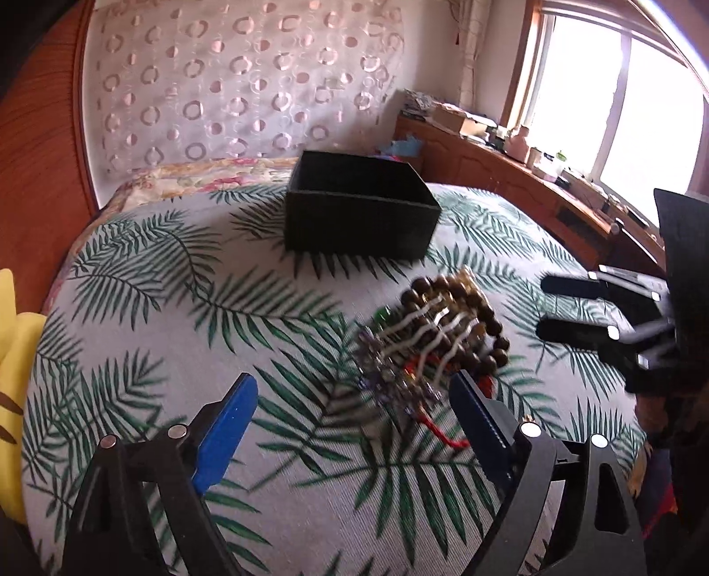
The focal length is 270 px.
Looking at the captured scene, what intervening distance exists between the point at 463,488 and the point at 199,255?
26.0 cm

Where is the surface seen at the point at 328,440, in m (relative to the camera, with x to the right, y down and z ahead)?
(-0.013, 0.072, 0.128)

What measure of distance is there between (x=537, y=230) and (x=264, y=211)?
1.376 feet

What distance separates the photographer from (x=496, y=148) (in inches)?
55.76

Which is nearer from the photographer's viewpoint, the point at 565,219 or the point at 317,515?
the point at 317,515

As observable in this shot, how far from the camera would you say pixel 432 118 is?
5.220 feet

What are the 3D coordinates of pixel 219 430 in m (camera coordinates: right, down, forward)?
(-0.044, 0.042, 0.074)

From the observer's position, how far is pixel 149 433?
0.106 metres

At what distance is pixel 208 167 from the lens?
3.489 feet

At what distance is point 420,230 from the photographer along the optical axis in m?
0.222

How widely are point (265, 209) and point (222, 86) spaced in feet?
5.992

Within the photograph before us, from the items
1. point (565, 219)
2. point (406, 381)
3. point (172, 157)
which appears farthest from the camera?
point (172, 157)

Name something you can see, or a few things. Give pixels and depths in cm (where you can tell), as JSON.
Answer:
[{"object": "black box", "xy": [361, 208], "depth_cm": 20.4}, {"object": "yellow plush toy", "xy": [11, 355]}, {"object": "leaf-print bedspread", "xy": [146, 319], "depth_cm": 15.6}]

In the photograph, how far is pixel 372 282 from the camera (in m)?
0.218

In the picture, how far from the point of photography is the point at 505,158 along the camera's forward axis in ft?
4.025

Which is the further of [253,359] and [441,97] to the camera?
[441,97]

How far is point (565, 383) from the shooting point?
0.170m

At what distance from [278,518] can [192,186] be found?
3.955ft
